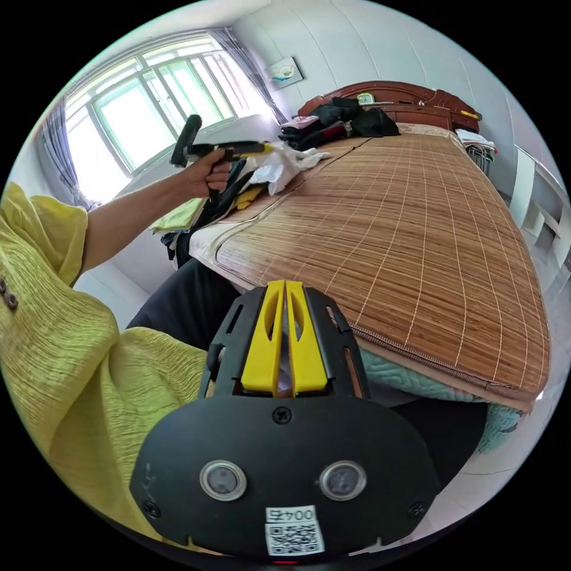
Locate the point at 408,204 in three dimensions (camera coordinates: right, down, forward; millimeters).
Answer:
(294, -209, 307)

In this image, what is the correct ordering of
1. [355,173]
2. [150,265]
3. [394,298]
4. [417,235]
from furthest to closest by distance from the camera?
[150,265] → [355,173] → [417,235] → [394,298]

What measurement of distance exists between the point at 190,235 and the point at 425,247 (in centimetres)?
77.3

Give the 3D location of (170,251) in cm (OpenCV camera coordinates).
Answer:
(-60.7, -21.0, 73.7)

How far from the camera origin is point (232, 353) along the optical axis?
0.229 feet

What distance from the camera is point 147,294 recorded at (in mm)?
1544

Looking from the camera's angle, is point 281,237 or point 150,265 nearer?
point 281,237

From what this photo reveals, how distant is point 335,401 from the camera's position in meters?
0.049

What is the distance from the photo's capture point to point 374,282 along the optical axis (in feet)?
0.685

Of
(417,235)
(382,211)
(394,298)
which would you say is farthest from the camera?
(382,211)

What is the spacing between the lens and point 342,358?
0.224 feet

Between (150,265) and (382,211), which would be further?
(150,265)

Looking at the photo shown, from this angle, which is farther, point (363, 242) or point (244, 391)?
point (363, 242)

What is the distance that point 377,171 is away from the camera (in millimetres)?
458

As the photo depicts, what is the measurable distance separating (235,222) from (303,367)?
56.3 centimetres

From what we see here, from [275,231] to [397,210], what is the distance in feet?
0.957

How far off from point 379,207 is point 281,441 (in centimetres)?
43.5

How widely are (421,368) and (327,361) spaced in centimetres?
15.7

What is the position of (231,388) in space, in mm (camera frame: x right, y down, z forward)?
(-22, 38, 57)

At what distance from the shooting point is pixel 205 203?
25.81 inches

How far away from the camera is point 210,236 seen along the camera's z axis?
1.603 ft

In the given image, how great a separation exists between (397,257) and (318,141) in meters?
1.418

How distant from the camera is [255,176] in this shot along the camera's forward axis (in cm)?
62.2
